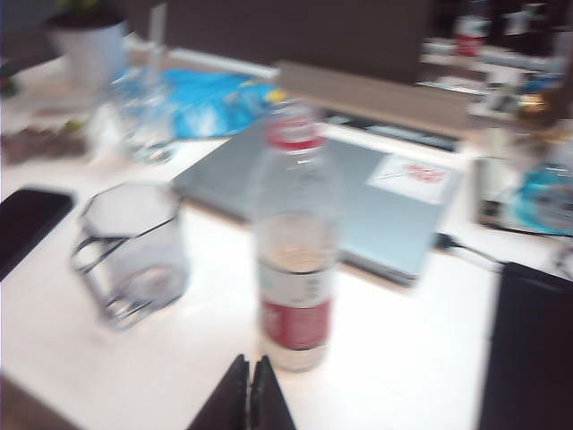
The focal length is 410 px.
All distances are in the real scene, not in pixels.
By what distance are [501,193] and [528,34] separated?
1.362 m

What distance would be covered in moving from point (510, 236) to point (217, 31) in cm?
70.1

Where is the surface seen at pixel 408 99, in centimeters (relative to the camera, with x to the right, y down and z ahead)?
(20.3, -19.7, 70.8)

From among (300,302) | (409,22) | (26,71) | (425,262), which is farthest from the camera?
(26,71)

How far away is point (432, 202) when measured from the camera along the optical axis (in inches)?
19.65

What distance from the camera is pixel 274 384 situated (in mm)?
81

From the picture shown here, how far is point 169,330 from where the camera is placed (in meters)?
0.374

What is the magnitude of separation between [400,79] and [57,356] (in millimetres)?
660

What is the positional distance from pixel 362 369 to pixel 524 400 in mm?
129

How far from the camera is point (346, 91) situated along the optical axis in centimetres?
75.5

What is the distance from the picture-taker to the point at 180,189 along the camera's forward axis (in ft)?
1.692

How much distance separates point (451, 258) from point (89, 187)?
1.522ft

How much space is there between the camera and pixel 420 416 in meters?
0.318

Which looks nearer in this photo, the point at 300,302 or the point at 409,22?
the point at 300,302

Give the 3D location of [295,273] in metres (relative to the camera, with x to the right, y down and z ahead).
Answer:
(0.003, 0.039, 0.266)

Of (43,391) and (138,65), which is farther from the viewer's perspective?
(138,65)

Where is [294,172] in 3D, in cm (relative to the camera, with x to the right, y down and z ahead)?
(0.1, -2.4, 23.5)

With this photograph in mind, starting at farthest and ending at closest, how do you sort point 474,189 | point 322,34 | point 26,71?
point 26,71 > point 322,34 > point 474,189

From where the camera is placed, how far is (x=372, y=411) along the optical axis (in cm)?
32.0

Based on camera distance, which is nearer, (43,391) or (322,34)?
(43,391)

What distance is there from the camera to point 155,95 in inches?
20.93

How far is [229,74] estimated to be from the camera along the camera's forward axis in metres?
0.792

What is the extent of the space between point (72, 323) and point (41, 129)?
0.374 meters
